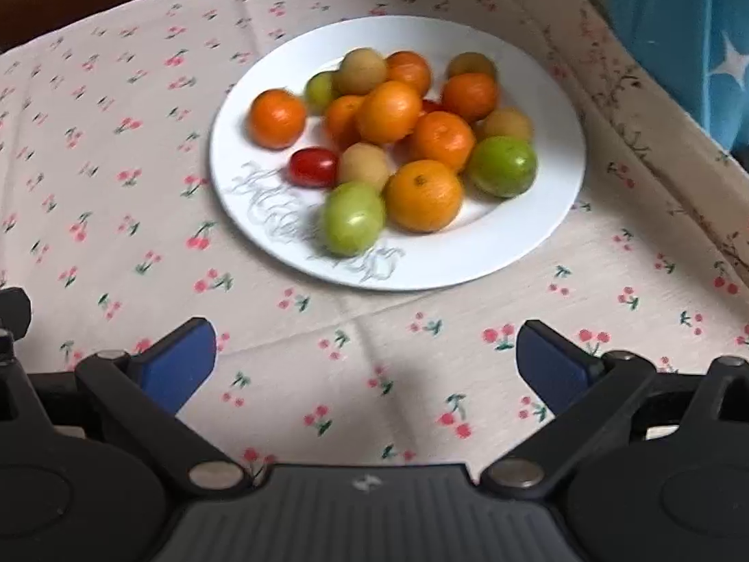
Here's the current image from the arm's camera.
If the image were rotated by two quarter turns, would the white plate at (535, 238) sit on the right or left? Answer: left
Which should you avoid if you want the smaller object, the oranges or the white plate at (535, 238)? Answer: the white plate
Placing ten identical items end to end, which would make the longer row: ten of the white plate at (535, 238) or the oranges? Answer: the white plate
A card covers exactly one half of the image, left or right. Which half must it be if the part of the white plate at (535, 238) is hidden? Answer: right
